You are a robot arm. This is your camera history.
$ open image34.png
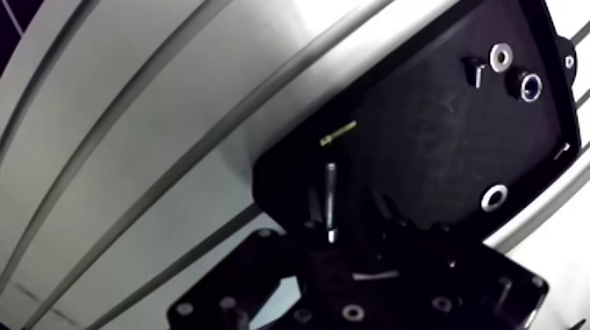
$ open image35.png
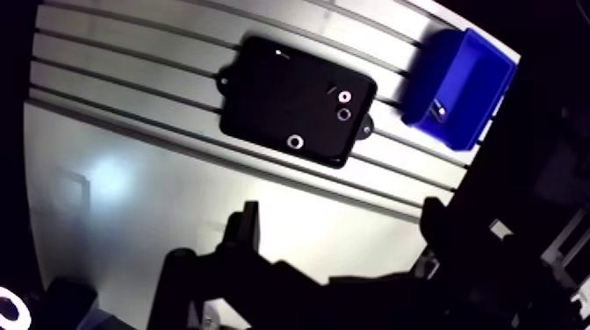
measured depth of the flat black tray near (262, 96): 48.1 cm
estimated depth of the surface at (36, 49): 44.0 cm
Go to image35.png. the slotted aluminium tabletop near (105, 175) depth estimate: 53.2 cm
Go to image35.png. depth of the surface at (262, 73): 46.6 cm
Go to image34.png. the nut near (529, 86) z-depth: 15.8 cm
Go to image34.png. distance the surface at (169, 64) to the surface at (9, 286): 28.3 cm
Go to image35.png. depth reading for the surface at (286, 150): 50.9 cm
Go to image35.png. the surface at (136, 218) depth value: 57.0 cm
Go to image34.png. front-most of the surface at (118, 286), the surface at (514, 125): the surface at (514, 125)
